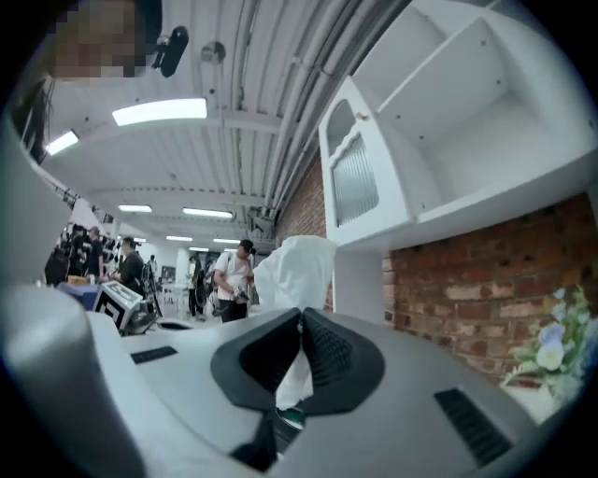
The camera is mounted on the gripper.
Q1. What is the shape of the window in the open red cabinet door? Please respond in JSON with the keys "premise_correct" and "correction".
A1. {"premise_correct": false, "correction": "The open cabinet door is white, not red; its glazed window has an arched top."}

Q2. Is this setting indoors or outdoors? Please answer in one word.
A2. Indoors

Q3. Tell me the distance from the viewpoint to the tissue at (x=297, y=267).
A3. 0.11 meters from the camera.

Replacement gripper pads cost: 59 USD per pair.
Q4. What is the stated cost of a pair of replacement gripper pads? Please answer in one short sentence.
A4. A pair of replacement gripper pads costs 59 USD.

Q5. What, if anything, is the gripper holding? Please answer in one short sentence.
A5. The gripper is holding a piece of thin, white, crumpled material that resembles a tissue.

